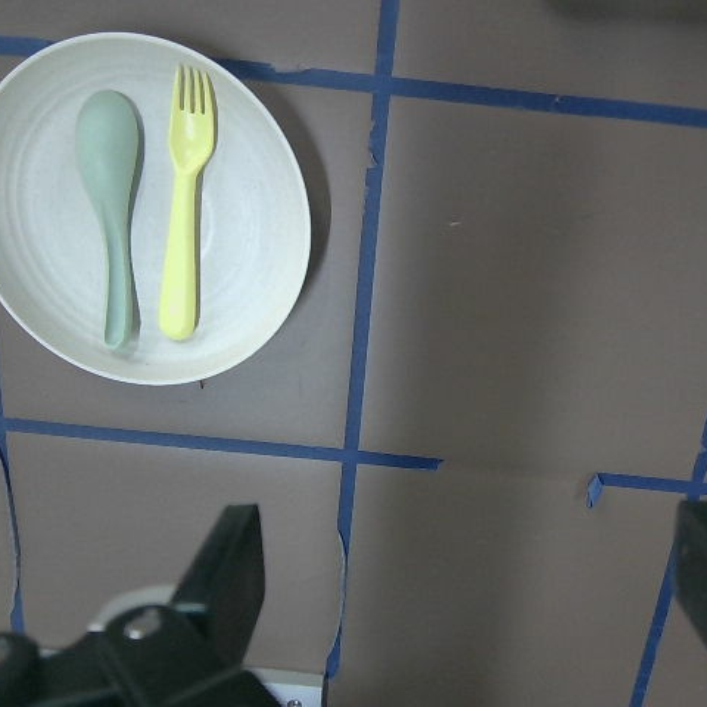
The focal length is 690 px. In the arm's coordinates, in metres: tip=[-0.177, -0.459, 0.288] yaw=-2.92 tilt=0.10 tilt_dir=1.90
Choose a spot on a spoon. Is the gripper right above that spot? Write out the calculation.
Spoon: at (108, 131)
Going straight down, the gripper lands at: (439, 275)
Error right in the picture ≈ -0.191 m
Error up in the picture ≈ 0.090 m
Picture right, in the arm's axes = (cos(yaw), sin(yaw)) = (cos(-2.92), sin(-2.92)) = (-0.976, -0.220)
Picture up, in the arm's axes = (-sin(yaw), cos(yaw)) = (0.220, -0.976)
Move = error right · picture right + error up · picture up = -0.191 · (-0.976, -0.220) + 0.090 · (0.220, -0.976) = (0.206, -0.046) m
Target = tip + move = (-0.177, -0.459) + (0.206, -0.046) = (0.029, -0.505) m
Distance to move = √(0.206² + (-0.046)²) = 0.211 m
Lined up (within 0.02 m)? 0.211 ≥ 0.02, so no
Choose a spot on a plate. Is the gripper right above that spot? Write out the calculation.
Plate: at (33, 229)
Going straight down, the gripper lands at: (439, 275)
Error right in the picture ≈ -0.249 m
Error up in the picture ≈ 0.035 m
Picture right, in the arm's axes = (cos(yaw), sin(yaw)) = (cos(-2.92), sin(-2.92)) = (-0.976, -0.220)
Picture up, in the arm's axes = (-sin(yaw), cos(yaw)) = (0.220, -0.976)
Move = error right · picture right + error up · picture up = -0.249 · (-0.976, -0.220) + 0.035 · (0.220, -0.976) = (0.251, 0.021) m
Target = tip + move = (-0.177, -0.459) + (0.251, 0.021) = (0.074, -0.438) m
Distance to move = √(0.251² + 0.021²) = 0.252 m
Lined up (within 0.02 m)? 0.252 ≥ 0.02, so no
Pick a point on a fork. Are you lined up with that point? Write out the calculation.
Fork: at (193, 99)
Going straight down, the gripper lands at: (439, 275)
Error right in the picture ≈ -0.137 m
Error up in the picture ≈ 0.106 m
Picture right, in the arm's axes = (cos(yaw), sin(yaw)) = (cos(-2.92), sin(-2.92)) = (-0.976, -0.220)
Picture up, in the arm's axes = (-sin(yaw), cos(yaw)) = (0.220, -0.976)
Move = error right · picture right + error up · picture up = -0.137 · (-0.976, -0.220) + 0.106 · (0.220, -0.976) = (0.157, -0.073) m
Target = tip + move = (-0.177, -0.459) + (0.157, -0.073) = (-0.020, -0.532) m
Distance to move = √(0.157² + (-0.073)²) = 0.173 m
Lined up (within 0.02 m)? 0.173 ≥ 0.02, so no
